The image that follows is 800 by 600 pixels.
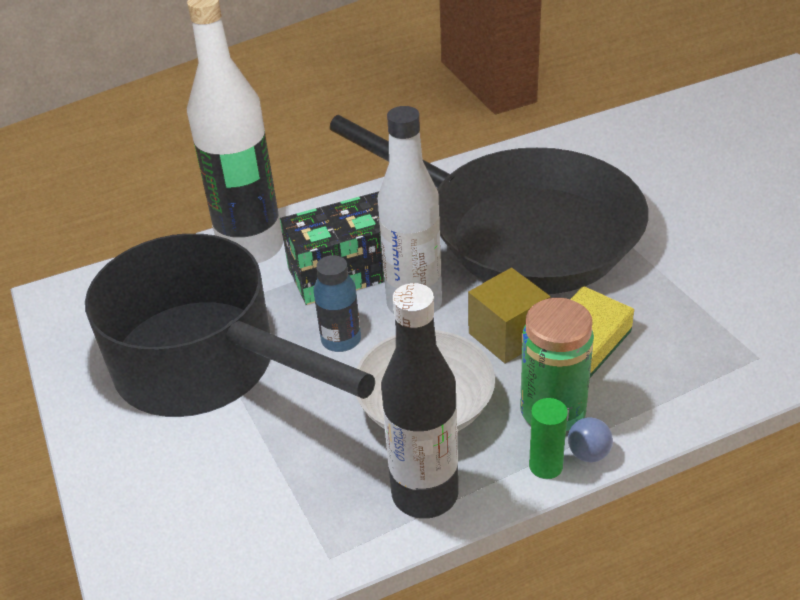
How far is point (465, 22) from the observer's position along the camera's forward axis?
2995 millimetres

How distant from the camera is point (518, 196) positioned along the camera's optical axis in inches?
47.52

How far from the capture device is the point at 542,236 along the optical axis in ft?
3.765

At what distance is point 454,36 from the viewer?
3102 mm

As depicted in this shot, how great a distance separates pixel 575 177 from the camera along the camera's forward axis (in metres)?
1.200

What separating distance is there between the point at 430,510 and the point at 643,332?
313 millimetres

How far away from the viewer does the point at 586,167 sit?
119.2 cm

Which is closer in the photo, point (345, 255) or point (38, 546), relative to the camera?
point (345, 255)

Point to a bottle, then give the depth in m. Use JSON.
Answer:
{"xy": [409, 211], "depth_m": 0.969}

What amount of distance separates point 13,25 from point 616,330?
2.537 metres

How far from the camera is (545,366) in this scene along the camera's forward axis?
87.5 cm

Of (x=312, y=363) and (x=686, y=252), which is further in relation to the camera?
(x=686, y=252)

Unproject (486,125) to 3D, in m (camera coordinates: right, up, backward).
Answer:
(0.255, 0.515, -2.973)

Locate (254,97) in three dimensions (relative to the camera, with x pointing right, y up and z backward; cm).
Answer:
(-15.0, 20.9, -104.0)

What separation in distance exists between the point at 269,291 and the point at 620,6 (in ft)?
9.004

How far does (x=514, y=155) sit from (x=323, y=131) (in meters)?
1.854

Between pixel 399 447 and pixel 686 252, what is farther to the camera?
pixel 686 252

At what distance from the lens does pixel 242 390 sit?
3.244ft
